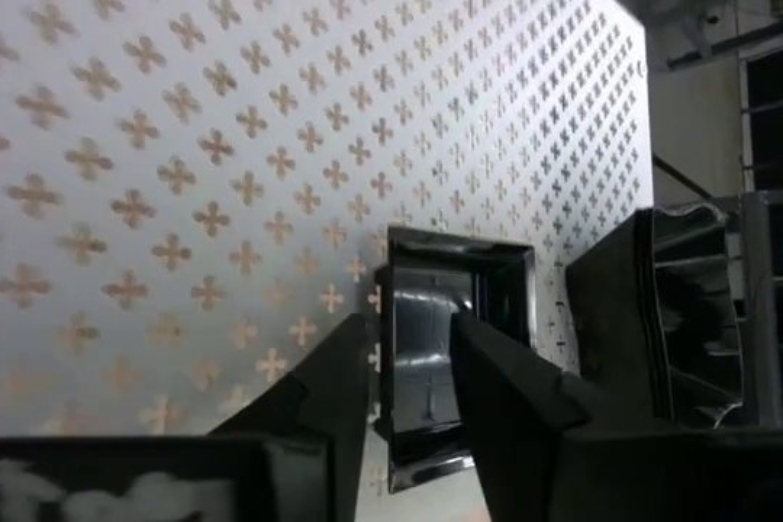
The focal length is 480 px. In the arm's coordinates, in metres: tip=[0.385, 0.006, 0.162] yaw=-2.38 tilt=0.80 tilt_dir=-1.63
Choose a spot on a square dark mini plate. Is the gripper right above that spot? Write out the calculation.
Square dark mini plate: at (450, 274)
Spot straight below the gripper: (386, 337)
Error right in the picture ≈ 0.026 m
Error up in the picture ≈ 0.018 m
Picture right, in the arm's axes = (cos(yaw), sin(yaw)) = (cos(-2.38), sin(-2.38)) = (-0.724, -0.690)
Picture up, in the arm's axes = (-sin(yaw), cos(yaw)) = (0.690, -0.724)
Move = error right · picture right + error up · picture up = 0.026 · (-0.724, -0.690) + 0.018 · (0.690, -0.724) = (-0.006, -0.031) m
Goal = tip + move = (0.385, 0.006) + (-0.006, -0.031) = (0.379, -0.025) m
Length of the move = √((-0.006)² + (-0.031)²) = 0.032 m
Lined up (within 0.02 m)? 0.032 ≥ 0.02, so no
